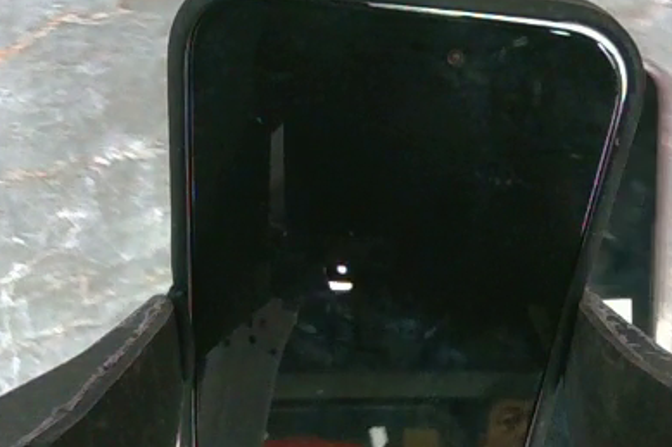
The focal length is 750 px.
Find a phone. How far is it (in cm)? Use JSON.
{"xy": [406, 106], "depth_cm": 11.8}
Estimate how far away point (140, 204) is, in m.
0.25
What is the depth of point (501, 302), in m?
0.13
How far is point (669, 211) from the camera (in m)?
0.23
